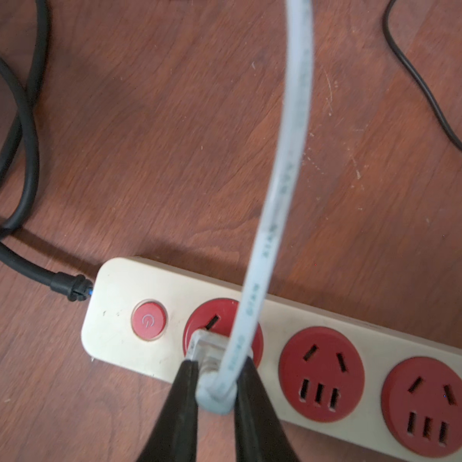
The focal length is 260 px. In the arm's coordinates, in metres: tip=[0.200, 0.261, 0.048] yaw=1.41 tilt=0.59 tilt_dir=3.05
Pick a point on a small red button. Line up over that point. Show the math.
Small red button: at (148, 320)
Where the gripper would land: (224, 339)
Offset right in the picture ≈ -0.033 m
Offset up in the picture ≈ 0.014 m
Picture right, in the arm's axes = (cos(yaw), sin(yaw)) = (cos(1.41), sin(1.41)) = (0.160, 0.987)
Picture up, in the arm's axes = (-sin(yaw), cos(yaw)) = (-0.987, 0.160)
Move = offset right · picture right + offset up · picture up = -0.033 · (0.160, 0.987) + 0.014 · (-0.987, 0.160) = (-0.019, -0.030) m
Goal = tip + move = (0.200, 0.261) + (-0.019, -0.030) = (0.181, 0.231) m
Distance to move = √((-0.019)² + (-0.030)²) = 0.036 m
Already lined up (within 0.02 m)? 0.036 ≥ 0.02, so no
